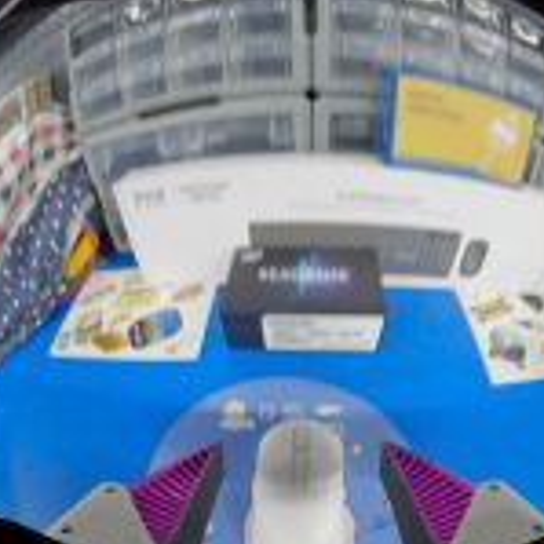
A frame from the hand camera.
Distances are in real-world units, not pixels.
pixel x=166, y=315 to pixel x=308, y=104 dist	11 in
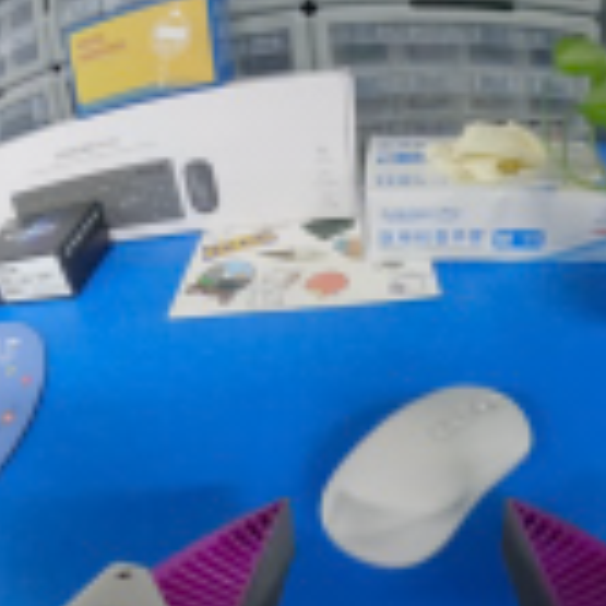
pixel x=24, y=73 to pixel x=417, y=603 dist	24 in
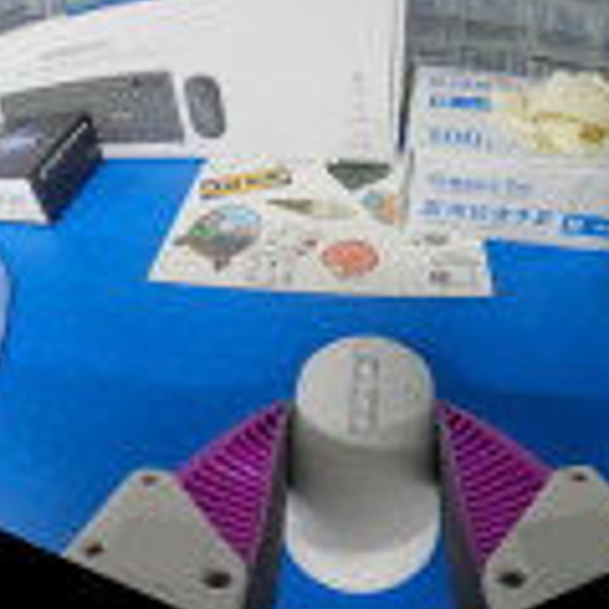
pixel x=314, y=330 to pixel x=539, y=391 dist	5 in
